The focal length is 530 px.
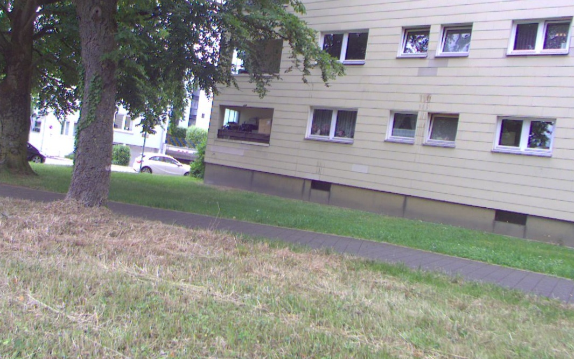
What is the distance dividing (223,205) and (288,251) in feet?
22.1

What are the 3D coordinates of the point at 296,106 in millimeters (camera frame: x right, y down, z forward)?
(300, -2618, 19976)

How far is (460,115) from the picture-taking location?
16798mm

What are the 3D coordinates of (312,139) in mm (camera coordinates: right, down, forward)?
(852, -1407, 19517)

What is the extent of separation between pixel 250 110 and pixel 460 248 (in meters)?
14.0

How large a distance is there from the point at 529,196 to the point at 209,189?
1016 centimetres

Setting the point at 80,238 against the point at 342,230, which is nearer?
the point at 80,238

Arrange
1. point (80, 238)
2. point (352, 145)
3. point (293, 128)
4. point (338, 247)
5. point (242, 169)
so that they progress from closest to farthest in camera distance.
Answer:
point (80, 238) < point (338, 247) < point (352, 145) < point (293, 128) < point (242, 169)

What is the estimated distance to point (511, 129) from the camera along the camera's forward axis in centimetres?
1669

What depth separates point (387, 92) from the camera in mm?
18026

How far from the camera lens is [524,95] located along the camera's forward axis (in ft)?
51.6

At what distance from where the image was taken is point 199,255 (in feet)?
19.5

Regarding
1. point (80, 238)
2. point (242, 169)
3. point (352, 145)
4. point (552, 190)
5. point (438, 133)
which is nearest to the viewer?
point (80, 238)

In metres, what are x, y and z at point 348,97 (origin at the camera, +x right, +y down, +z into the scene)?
(2.05, -2.73, 18.78)

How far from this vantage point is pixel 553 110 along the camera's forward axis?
1531 centimetres

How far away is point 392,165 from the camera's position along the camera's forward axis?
1774 cm

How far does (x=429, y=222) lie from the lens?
15.9 meters

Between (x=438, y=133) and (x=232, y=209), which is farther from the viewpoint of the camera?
(x=438, y=133)

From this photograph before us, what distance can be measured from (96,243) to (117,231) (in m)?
0.73

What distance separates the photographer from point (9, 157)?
14357mm

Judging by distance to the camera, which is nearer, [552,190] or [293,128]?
[552,190]

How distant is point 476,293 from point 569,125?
405 inches

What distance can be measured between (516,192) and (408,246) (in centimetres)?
639
